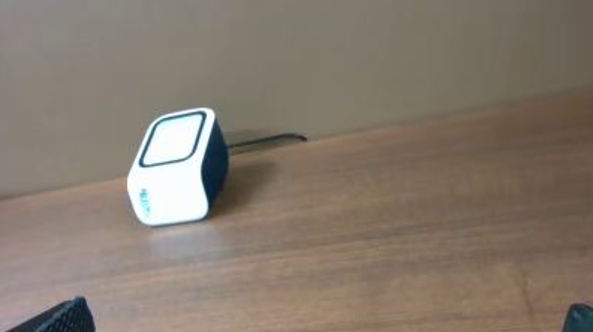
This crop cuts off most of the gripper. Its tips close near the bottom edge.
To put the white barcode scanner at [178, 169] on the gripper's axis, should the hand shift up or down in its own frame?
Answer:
down
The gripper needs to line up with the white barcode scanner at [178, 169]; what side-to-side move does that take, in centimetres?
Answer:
left 15.8 cm
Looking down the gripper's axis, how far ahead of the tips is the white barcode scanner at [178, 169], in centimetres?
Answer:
roughly 38.2 cm
